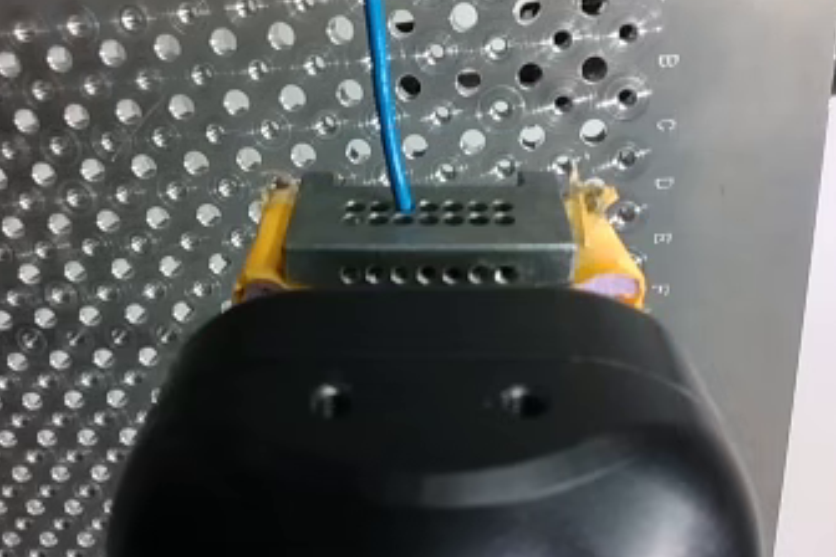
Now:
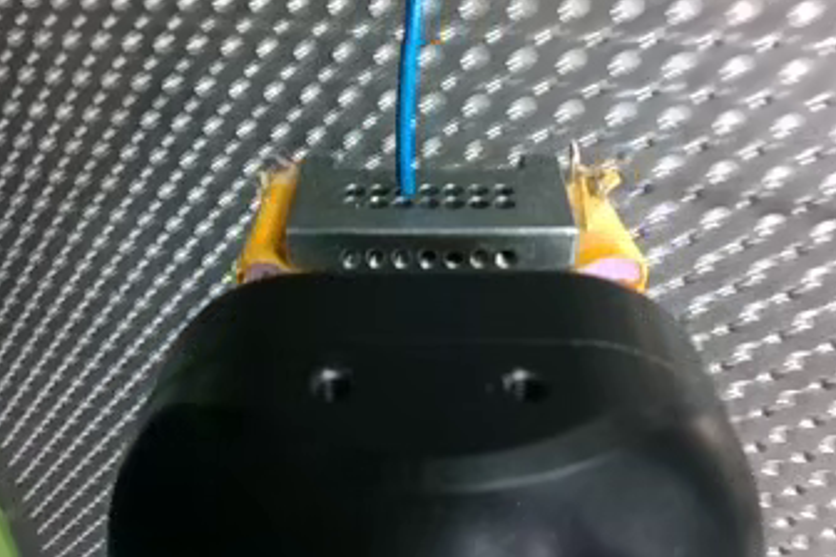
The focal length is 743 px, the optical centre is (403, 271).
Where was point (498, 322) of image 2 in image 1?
on the gripper
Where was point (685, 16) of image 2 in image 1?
[41, 180]
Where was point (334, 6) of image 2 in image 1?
out of view
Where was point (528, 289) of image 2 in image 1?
on the gripper
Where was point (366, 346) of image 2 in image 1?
on the gripper
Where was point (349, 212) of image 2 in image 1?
moved
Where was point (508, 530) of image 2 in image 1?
on the gripper
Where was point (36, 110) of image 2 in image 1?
out of view
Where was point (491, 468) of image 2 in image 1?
on the gripper
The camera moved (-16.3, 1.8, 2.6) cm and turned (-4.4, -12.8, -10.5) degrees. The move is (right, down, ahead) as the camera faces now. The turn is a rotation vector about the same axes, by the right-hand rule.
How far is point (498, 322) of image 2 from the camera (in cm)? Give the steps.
Match in image 1: it moves with the camera, so can't triangulate
Depth by eye ~ 8.7 cm
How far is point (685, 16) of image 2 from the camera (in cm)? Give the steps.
Match in image 1: (41, 180)
Lens distortion: small
Corrected for the turn = (41, 180) rotated by (4.4, 12.8, 10.5) degrees = (250, 84)
Disparity in x = 250 - 685 = -435 px
Pixels from centre = 250 - 403 = -153 px
Depth = (focal length * move right - pixels from centre * move ahead) / disparity = (743 * (-16.3) - (-153) * 2.6) / (-435) = (-12110.9 - (-397.8)) / (-435) = -11713.1 / (-435) = 26.9 cm
